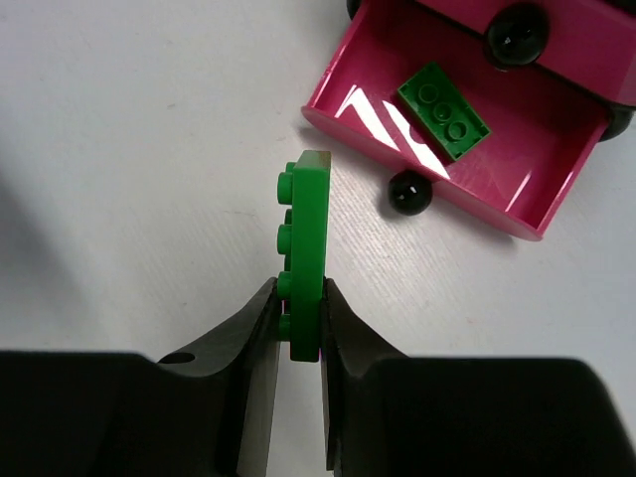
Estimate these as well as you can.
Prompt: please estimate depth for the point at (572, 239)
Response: Roughly 283 mm.

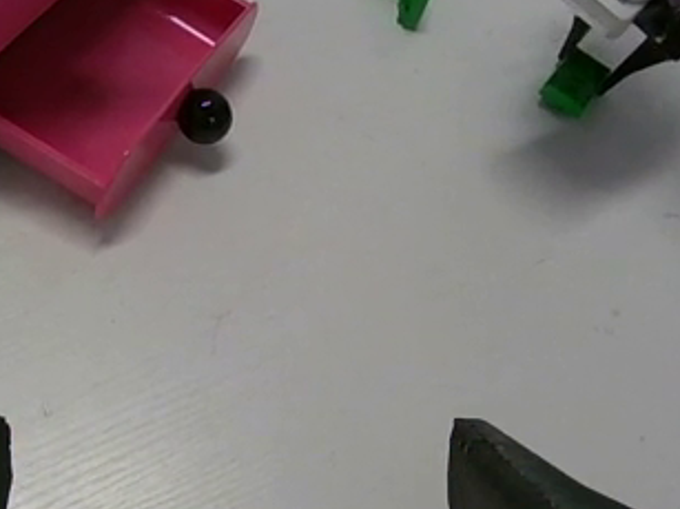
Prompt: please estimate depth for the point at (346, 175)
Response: Roughly 528 mm.

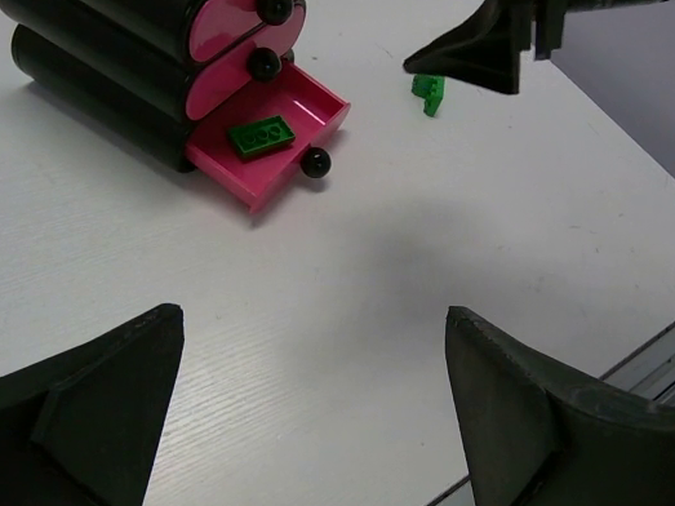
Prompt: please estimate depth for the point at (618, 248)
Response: Roughly 589 mm.

